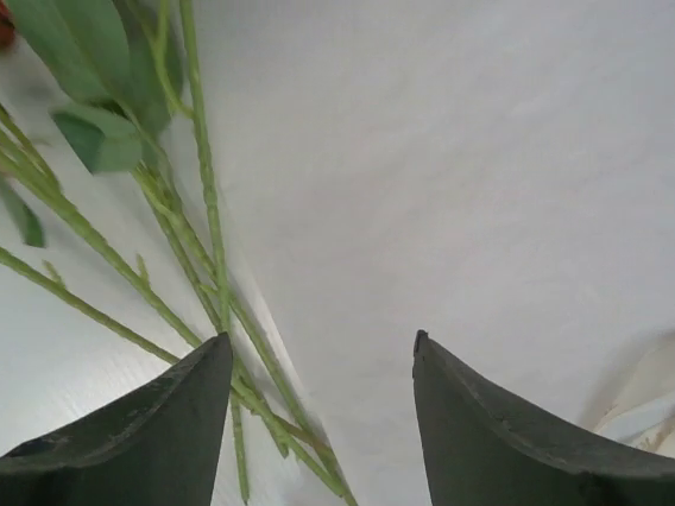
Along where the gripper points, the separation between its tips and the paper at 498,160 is 0.122 metres.
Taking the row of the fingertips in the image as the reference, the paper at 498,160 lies above it.
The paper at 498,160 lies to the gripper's right.
